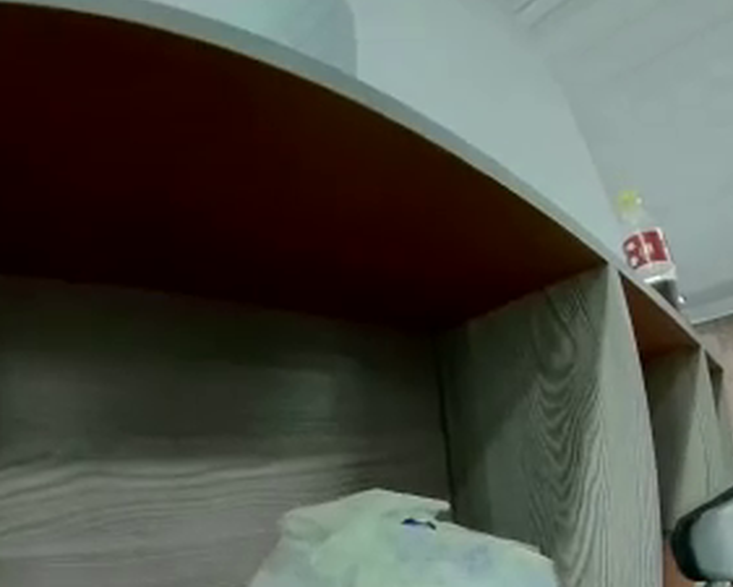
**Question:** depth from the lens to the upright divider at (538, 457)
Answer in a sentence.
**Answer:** Seen from the camera, the upright divider at (538, 457) lies at a depth of 20.6 centimetres.

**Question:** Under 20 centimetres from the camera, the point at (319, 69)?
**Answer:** yes

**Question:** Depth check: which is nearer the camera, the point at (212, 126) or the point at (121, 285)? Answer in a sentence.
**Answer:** Of the point at (212, 126) and the point at (121, 285), the camera is closer to the point at (212, 126).

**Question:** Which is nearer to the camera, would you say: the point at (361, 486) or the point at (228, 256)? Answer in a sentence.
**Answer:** Of the two, the point at (361, 486) and the point at (228, 256), the one nearest the camera is the point at (228, 256).

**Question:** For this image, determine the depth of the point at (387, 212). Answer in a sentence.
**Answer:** The camera is separated from the point at (387, 212) by 16.0 centimetres.

